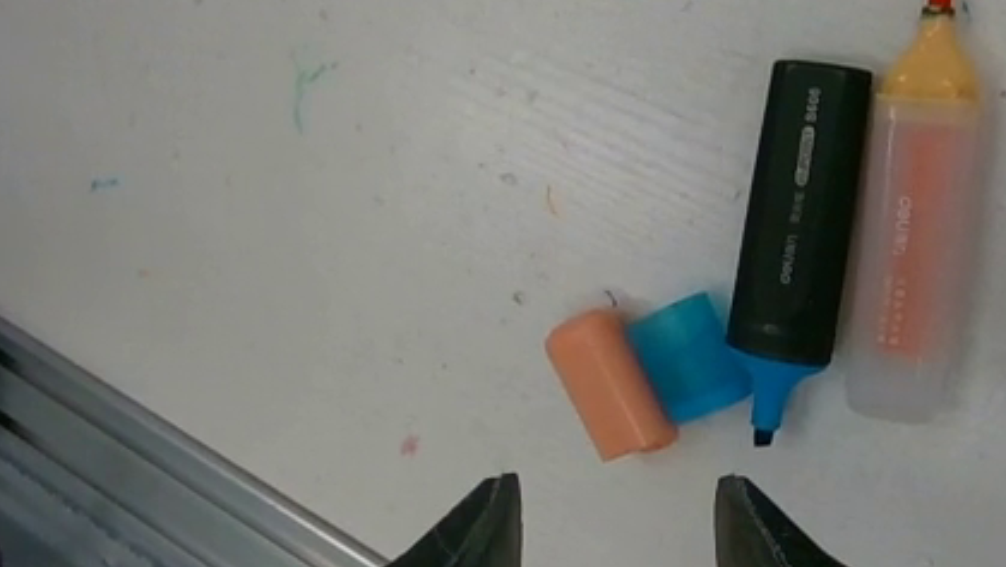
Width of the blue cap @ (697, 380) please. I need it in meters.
Around 0.024m.
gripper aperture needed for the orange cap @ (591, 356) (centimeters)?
Around 2.1cm.
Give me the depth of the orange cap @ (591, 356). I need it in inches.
Around 10.1in.
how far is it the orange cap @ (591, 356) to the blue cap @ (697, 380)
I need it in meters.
Around 0.029m.
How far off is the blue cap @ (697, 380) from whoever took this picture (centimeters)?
Around 25.1cm.
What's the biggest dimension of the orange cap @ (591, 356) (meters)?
Around 0.040m.
